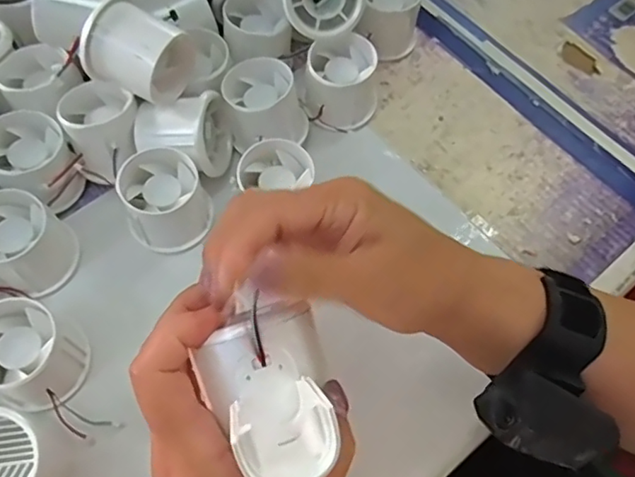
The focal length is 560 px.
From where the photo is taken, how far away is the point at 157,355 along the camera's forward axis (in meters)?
0.223

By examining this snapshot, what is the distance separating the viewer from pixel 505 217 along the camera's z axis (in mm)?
412

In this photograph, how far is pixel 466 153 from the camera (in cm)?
43.7

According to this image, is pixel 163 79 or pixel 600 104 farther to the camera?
pixel 600 104

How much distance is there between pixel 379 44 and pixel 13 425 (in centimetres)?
36.9

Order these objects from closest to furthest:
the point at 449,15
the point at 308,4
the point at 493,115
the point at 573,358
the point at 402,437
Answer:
the point at 573,358
the point at 402,437
the point at 308,4
the point at 493,115
the point at 449,15

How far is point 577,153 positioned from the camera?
1.450 ft

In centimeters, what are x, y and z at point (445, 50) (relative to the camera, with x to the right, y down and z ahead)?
(11.0, -16.1, 48.1)

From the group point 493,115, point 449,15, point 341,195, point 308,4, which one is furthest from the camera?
point 449,15

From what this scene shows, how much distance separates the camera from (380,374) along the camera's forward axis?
36.3cm

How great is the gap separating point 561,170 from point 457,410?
0.685ft

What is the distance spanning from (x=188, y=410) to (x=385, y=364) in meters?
0.166

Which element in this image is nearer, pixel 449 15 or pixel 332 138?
pixel 332 138

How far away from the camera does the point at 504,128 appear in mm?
450

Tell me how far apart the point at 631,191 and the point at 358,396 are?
0.853 feet

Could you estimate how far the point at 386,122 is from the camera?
1.453ft

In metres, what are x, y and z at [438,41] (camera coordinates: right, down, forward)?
(0.104, -0.170, 0.485)

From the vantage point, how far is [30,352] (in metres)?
0.319

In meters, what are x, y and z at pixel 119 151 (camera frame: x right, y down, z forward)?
(-0.132, -0.059, 0.376)

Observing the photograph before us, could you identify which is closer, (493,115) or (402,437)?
(402,437)

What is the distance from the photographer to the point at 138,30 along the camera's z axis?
13.80 inches

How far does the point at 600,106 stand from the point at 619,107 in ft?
0.049

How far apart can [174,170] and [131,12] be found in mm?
102
